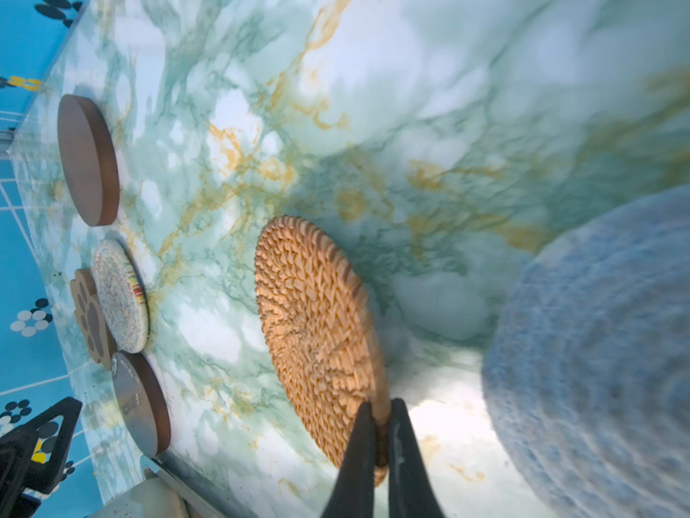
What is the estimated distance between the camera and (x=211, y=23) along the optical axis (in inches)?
6.16

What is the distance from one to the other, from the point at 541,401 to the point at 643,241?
0.168 feet

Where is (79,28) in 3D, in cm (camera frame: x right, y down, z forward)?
(-21.9, -18.0, 26.3)

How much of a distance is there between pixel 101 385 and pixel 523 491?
54.9 centimetres

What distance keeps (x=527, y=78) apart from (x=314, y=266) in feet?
0.282

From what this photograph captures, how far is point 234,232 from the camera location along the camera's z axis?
17.8 cm

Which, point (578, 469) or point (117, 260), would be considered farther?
point (117, 260)

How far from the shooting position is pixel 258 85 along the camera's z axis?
0.143m

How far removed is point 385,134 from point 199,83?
0.425ft

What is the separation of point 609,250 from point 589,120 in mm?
33

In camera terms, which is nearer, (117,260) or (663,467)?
(663,467)

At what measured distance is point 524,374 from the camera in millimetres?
85

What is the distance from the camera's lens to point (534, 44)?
0.073 meters

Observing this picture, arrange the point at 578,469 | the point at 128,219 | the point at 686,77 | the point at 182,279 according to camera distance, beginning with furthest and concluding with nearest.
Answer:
the point at 128,219 → the point at 182,279 → the point at 578,469 → the point at 686,77

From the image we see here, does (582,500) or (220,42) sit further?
(220,42)

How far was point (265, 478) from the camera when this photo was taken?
8.37 inches

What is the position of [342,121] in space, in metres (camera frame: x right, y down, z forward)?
(0.000, -0.052, 0.117)

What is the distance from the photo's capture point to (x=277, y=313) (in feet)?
0.482

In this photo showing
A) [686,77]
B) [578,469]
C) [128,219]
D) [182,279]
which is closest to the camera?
[686,77]

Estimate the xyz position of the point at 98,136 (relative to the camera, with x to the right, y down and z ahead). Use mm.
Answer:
(-202, -95, 260)

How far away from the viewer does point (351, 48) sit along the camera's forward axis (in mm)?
108

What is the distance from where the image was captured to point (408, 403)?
12.1 centimetres

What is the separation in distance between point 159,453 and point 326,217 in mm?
327
